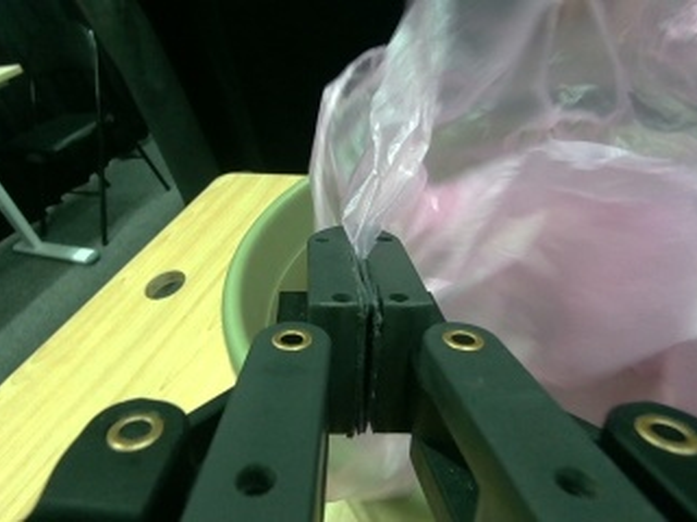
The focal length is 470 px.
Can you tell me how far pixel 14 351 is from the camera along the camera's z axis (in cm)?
149.5

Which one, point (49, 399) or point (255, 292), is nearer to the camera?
point (255, 292)

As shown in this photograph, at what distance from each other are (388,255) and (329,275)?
0.66 inches

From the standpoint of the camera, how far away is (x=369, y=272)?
97mm

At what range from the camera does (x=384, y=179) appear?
0.424ft

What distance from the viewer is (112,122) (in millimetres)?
1927

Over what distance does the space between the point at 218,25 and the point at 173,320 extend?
3.708 feet

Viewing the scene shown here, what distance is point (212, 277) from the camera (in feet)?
1.747

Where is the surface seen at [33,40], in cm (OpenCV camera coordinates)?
(-142.1, -100.1, 201.5)

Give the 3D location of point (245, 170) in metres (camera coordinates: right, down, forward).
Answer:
(-0.376, -0.327, 1.687)

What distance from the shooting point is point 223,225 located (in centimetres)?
61.9

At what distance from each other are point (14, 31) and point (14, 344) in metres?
1.460

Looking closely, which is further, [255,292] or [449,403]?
[255,292]

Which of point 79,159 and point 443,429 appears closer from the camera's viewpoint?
point 443,429

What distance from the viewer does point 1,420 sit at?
41.6 centimetres

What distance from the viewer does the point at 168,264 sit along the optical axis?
0.569m

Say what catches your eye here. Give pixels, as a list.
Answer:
- film [371, 216]

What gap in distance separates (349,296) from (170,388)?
1.260 ft
